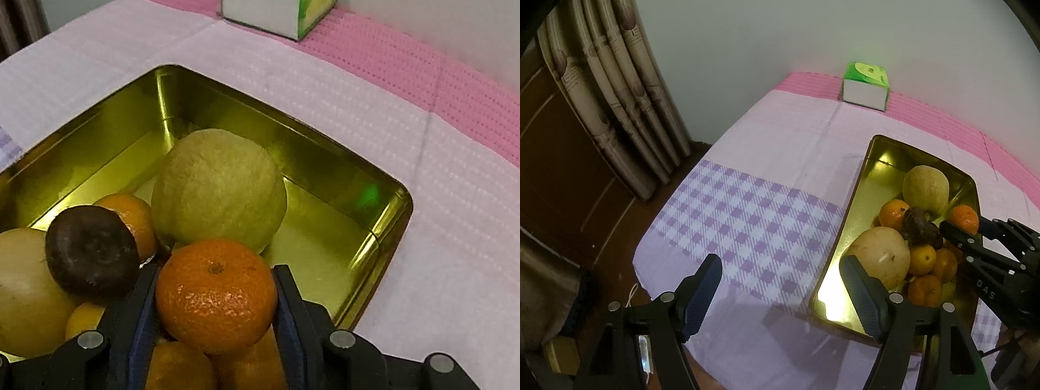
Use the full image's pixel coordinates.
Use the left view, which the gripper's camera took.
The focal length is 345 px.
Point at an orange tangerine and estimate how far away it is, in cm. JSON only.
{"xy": [216, 295], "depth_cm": 9.0}
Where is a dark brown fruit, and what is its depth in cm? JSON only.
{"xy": [92, 252], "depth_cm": 12.5}
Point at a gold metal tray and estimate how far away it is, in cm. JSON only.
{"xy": [335, 154], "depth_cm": 17.0}
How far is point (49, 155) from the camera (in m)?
0.18
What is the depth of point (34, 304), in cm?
12.6
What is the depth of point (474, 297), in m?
0.16
